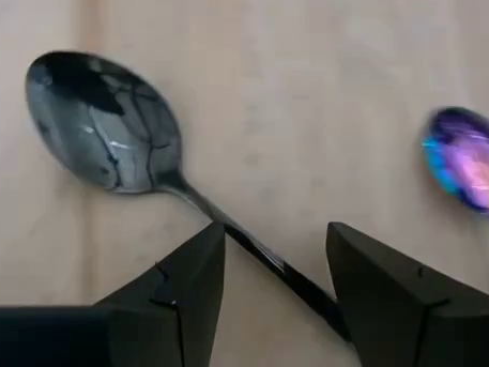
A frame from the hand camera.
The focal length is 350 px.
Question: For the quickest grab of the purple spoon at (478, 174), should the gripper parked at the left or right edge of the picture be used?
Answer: right

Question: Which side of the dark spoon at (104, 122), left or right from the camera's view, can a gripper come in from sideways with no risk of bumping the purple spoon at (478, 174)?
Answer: left

